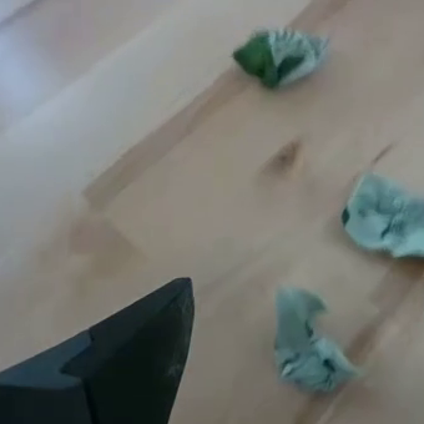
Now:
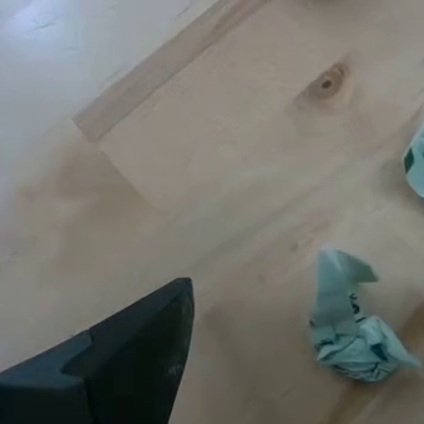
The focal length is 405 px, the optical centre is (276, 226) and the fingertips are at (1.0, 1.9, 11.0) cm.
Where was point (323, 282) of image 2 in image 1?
[284, 313]
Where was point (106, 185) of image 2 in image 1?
[108, 244]
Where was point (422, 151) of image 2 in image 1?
[357, 208]
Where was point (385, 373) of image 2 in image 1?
[336, 383]
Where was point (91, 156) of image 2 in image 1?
[96, 221]
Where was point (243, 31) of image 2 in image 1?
[218, 118]
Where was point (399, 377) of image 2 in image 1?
[348, 386]
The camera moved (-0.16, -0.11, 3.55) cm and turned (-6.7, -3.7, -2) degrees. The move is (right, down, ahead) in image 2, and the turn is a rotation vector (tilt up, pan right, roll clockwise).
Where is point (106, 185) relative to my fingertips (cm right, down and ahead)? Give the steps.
Match in image 1: (108, 244)
Lens distortion: small
Corrected for the turn = (108, 244) rotated by (6.7, 3.7, 2) degrees = (138, 191)
Disparity in x = 138 − 106 = 32 px
Pixels from centre = 138 − 276 = -138 px
Depth = (focal length × move right − pixels from centre × move ahead) / disparity = (405 × (-0.16) − (-138) × 3.55) / 32 = (-64.8 − (-489.9)) / 32 = 425.1 / 32 = 13.3 cm
Right of the camera = (x − centre x) × depth / focal length = (106 − 276) × 13.3 / 405 = -5.6 cm
Down from the camera = (y − centre y) × depth / focal length = (185 − 226) × 13.3 / 405 = -1.3 cm
Offset = (right, down, depth) − fingertips = (-5.6, -1.3, 13.3) − (1.0, 1.9, 11.0) = (-6.6, -3.2, 2.3) cm
Between the fingers? no
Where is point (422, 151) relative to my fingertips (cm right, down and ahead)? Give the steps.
Match in image 1: (357, 208)
Lens distortion: small
Corrected for the turn = (357, 208) rotated by (6.7, 3.7, 2) degrees = (387, 163)
Disparity in x = 387 − 422 = -35 px
Pixels from centre = 387 − 276 = 111 px
Depth = (focal length × move right − pixels from centre × move ahead) / disparity = (405 × (-0.16) − 111 × 3.55) / (-35) = (-64.8 − 394.05) / (-35) = -458.85 / (-35) = 13.1 cm
Right of the camera = (x − centre x) × depth / focal length = (422 − 276) × 13.1 / 405 = 4.7 cm
Down from the camera = (y − centre y) × depth / focal length = (151 − 226) × 13.1 / 405 = -2.4 cm
Offset = (right, down, depth) − fingertips = (4.7, -2.4, 13.1) − (1.0, 1.9, 11.0) = (3.7, -4.3, 2.1) cm
Between the fingers? no
